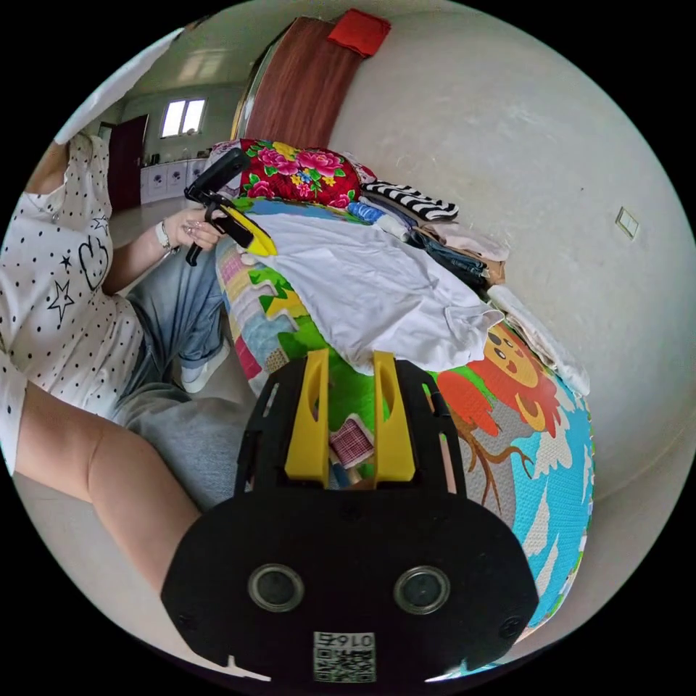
Which one is less deep in the scene, the point at (521, 450) or the point at (462, 199)? point at (521, 450)
The point at (322, 172) is how far from the point at (521, 450) in inches? Leave out the unit. 62.9
distance the point at (444, 238) and the point at (344, 170)
I need it in inches. Leave out the unit. 37.2
Can you tell me whether the point at (444, 238) or the point at (392, 211) is closer to the camera? point at (444, 238)
How much larger is the depth of the point at (344, 170) than that of the point at (222, 408) in inches? Leave out the unit. 31.9
Estimate the camera's range to the point at (322, 172). I need it in inches. Leave out the unit. 39.5
Kindly provide the distance between the point at (222, 408) and the point at (462, 199). I need it in inches. Leave out the unit. 59.1
